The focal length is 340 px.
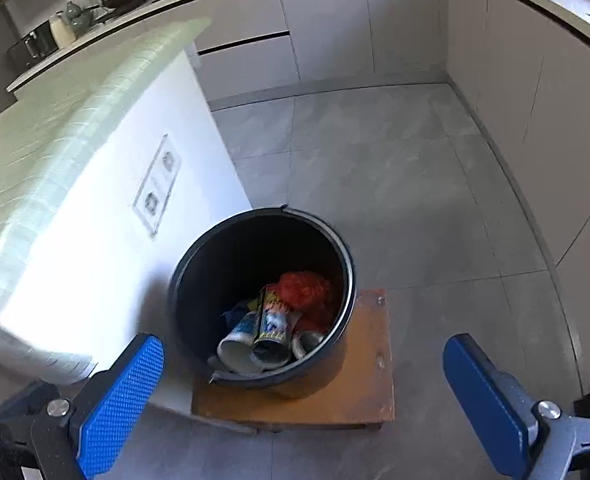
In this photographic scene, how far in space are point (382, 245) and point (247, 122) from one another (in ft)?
3.599

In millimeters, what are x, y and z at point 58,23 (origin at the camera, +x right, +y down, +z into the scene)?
(-1474, -1335, 1376)

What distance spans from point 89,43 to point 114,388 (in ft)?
7.291

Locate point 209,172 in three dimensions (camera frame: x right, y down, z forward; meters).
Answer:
(-0.204, -0.160, 0.778)

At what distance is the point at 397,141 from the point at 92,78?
4.316ft

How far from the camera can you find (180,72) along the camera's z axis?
637mm

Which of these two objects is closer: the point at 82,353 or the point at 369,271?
the point at 82,353

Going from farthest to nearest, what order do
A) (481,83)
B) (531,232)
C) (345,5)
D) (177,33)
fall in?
(345,5)
(481,83)
(531,232)
(177,33)

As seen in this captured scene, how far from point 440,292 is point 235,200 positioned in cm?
70.3

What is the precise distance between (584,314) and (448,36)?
59.39 inches

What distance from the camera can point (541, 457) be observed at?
1.87 inches

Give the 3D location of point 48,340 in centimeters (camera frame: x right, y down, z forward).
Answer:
(-26.1, 10.5, 27.5)

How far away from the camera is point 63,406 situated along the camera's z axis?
0.214 ft

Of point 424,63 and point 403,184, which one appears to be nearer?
point 403,184

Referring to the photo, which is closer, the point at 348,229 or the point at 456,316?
the point at 456,316

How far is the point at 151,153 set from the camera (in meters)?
0.532

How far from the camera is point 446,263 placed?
106.8 cm

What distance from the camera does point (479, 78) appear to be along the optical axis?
1238 millimetres

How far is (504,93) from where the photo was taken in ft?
3.429

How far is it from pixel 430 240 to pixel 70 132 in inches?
43.75

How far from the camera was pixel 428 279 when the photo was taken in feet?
3.442

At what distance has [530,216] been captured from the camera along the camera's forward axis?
40.87 inches

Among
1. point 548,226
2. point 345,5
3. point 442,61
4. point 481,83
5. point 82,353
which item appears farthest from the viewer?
point 442,61
